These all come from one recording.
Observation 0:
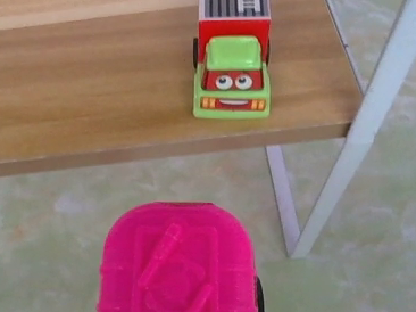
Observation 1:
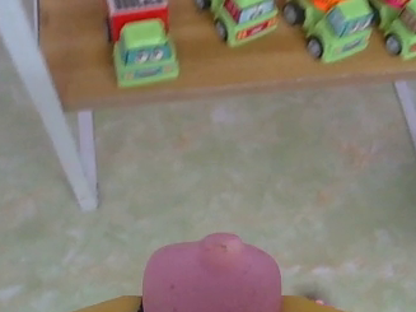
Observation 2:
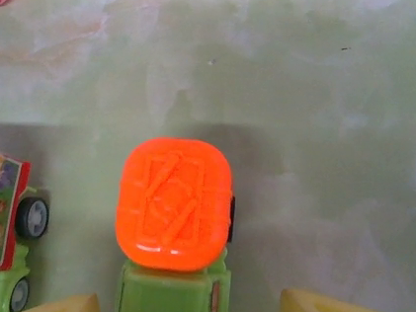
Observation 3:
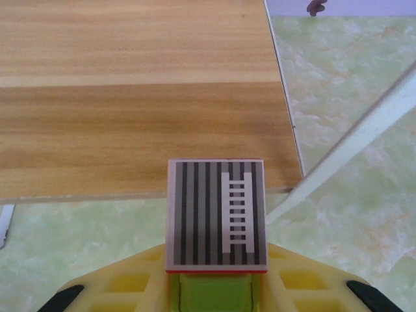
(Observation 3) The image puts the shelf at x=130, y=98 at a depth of 17.0 cm.
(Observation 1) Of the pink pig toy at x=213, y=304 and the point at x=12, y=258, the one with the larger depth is the point at x=12, y=258.
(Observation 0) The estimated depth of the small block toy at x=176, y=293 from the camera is 6.8 cm.
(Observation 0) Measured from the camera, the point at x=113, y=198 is 34.4 cm away.
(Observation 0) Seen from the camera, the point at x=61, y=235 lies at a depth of 32.8 cm.
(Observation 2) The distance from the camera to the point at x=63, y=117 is 12.7 cm.
